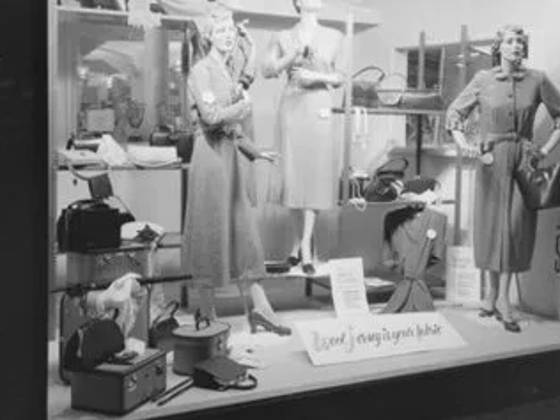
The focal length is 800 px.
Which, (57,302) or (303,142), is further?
(303,142)

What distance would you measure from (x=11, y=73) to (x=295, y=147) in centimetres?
161

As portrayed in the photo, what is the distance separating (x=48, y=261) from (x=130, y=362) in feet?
1.88

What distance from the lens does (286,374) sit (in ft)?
11.1

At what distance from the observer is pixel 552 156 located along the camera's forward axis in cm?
405

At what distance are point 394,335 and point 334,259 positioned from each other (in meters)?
0.44

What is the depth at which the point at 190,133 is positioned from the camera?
3744 mm

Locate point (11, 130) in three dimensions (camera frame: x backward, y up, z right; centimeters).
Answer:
(-253, 25, -84)

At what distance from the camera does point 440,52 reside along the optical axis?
3946mm

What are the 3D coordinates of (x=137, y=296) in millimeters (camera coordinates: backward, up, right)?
(-3451, -370, -608)

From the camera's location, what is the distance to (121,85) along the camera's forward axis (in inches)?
143

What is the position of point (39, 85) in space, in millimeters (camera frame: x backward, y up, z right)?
(-2565, 395, -763)

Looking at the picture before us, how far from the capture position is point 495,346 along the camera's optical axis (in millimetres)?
3733

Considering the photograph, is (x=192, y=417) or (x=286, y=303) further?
(x=286, y=303)

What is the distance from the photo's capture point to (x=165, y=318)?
138 inches

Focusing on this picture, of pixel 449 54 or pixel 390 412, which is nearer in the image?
pixel 390 412

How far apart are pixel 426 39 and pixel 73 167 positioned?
1.77 m

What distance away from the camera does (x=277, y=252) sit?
385 centimetres

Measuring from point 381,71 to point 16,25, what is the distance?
1909mm

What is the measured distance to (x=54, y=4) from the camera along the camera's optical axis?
3.20 m

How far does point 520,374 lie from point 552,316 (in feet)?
1.57
